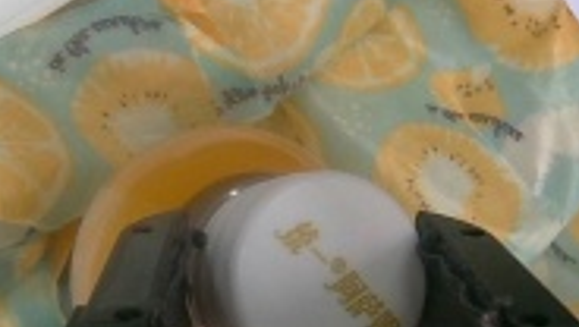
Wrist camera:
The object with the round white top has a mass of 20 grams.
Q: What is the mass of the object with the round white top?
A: Its mass is 20 grams.
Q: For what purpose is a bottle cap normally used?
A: A bottle cap is normally used to seal a bottle and keep its contents from spilling.
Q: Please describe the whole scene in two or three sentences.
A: Two dark gripper jaws extend from the bottom of the view on either side of an object with a round white top marked with gold Chinese characters. Behind it is a rounded, orange, bowl-like object. The background is a pale blue-green covering printed with yellow and orange fruit slices and dark lettering.
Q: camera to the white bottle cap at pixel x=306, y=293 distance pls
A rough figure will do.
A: Its depth is about 0.09 meters.
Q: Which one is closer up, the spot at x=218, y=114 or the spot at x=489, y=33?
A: The spot at x=218, y=114 is closest.
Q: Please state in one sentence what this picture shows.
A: The picture shows a dark gripper around an object with a round white top bearing gold Chinese characters, in front of an orange bowl-like object and a fruit-patterned covering.
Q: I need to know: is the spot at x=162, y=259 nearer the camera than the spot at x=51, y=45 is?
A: yes
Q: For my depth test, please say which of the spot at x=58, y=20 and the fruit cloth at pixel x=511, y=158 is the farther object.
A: The fruit cloth at pixel x=511, y=158 is the farther one.
